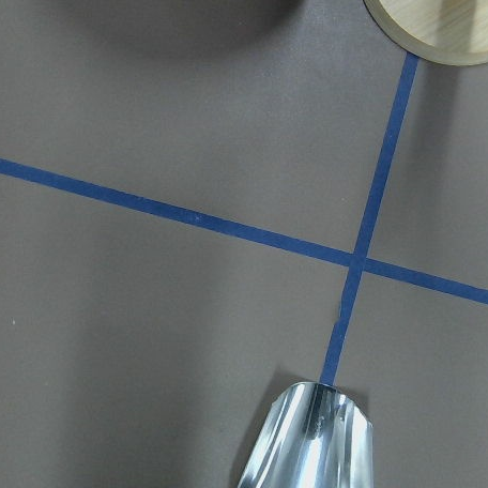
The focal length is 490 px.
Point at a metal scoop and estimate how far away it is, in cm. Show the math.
Pixel: (315, 444)
Opposite edges: (259, 435), (370, 435)
Size in the image = 370 - 259 = 111 px
Actual size ≈ 7.6 cm
Distance = focal length · actual size / size in the image = 490 · 7.6 / 111 = 33.5 cm
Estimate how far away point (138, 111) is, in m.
0.35
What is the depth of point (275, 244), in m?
0.35
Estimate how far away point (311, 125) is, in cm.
35.8
